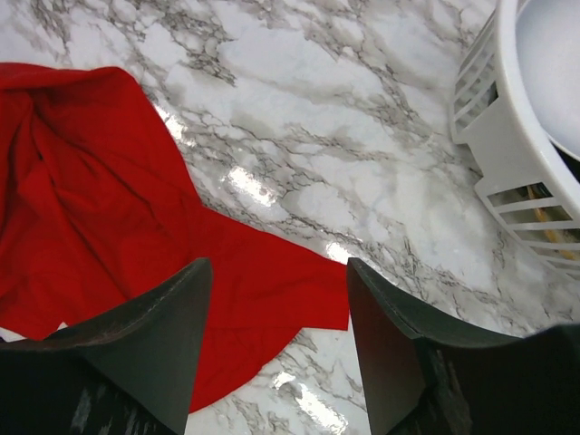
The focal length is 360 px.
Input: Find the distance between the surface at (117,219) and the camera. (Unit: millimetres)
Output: about 362 millimetres
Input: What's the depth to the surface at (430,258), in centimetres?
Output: about 38.4 centimetres
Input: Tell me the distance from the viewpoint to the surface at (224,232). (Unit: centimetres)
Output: about 37.0 centimetres
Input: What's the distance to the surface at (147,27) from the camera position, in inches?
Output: about 16.3 inches
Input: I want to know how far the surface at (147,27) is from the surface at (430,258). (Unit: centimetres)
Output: about 41.9 centimetres
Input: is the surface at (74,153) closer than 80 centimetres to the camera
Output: yes
